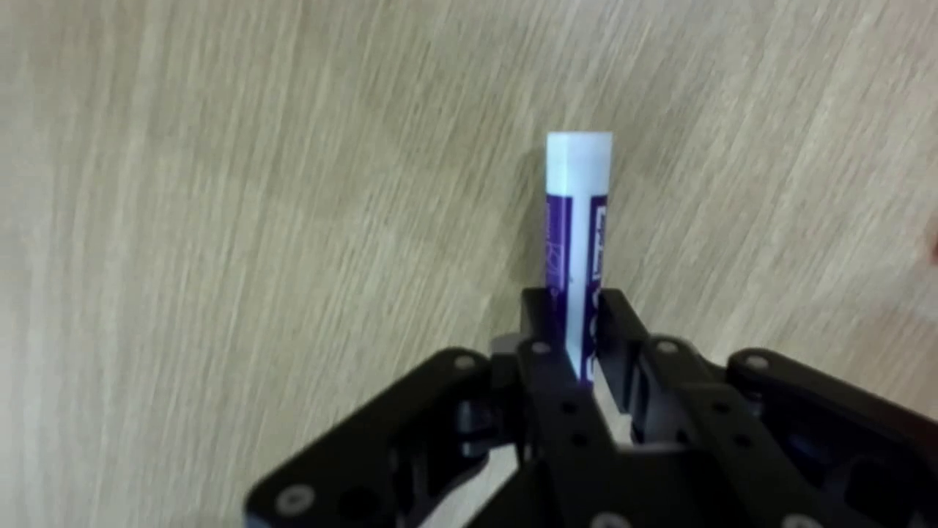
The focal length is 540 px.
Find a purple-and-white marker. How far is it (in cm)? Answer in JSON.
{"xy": [577, 149], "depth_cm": 14.7}
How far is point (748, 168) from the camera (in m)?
0.174
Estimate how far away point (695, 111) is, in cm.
16.8
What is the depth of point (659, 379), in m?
0.117
